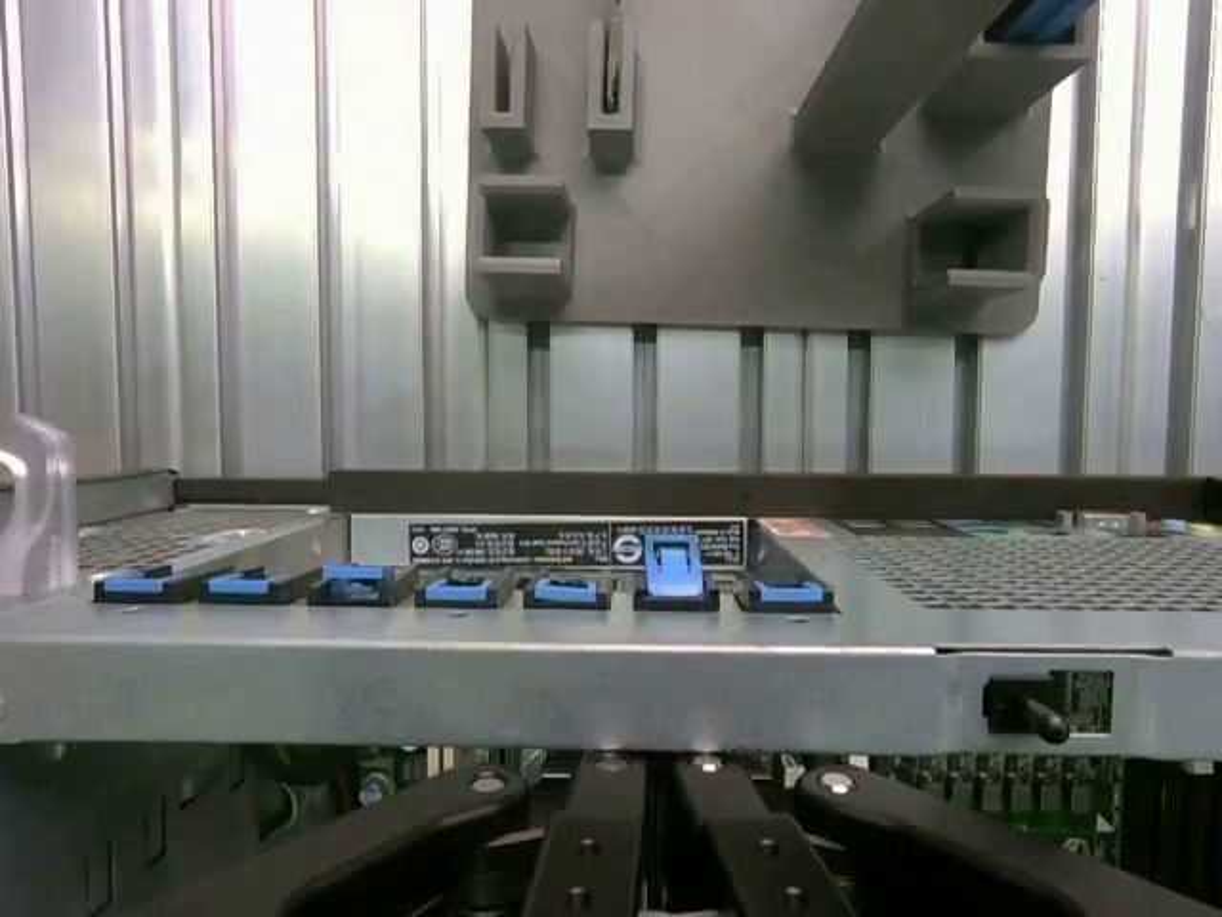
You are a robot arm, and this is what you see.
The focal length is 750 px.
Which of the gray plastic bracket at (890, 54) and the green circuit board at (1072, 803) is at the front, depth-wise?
the gray plastic bracket

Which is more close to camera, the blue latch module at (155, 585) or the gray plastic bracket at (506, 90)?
the blue latch module

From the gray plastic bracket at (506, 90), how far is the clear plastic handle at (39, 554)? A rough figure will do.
0.20 m

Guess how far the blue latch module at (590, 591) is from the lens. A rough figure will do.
0.14 m

